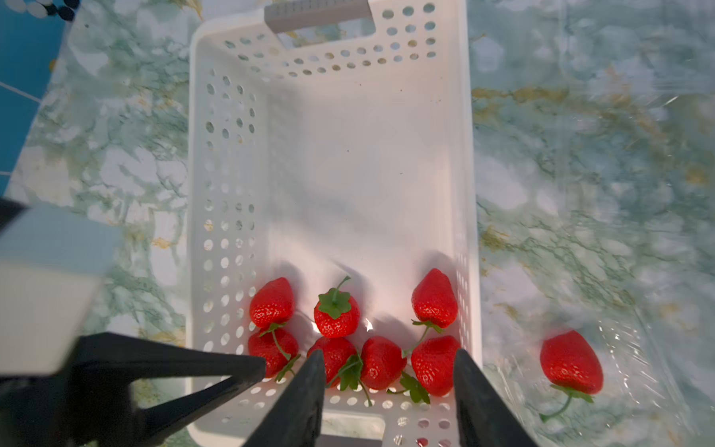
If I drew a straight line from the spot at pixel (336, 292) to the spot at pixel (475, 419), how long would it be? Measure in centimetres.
About 18.4 cm
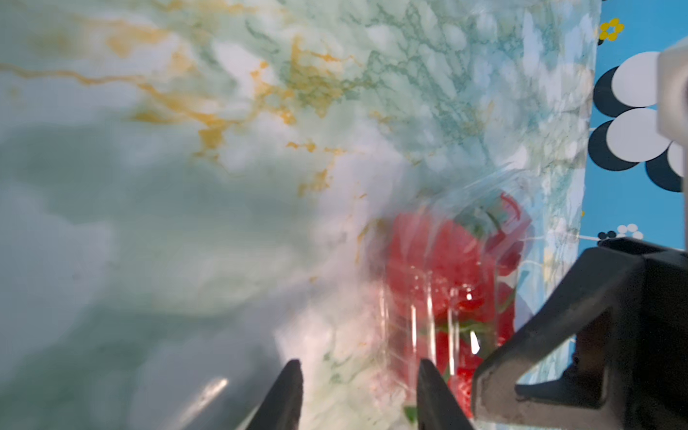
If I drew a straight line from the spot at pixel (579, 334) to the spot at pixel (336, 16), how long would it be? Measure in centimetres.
About 14.8 cm
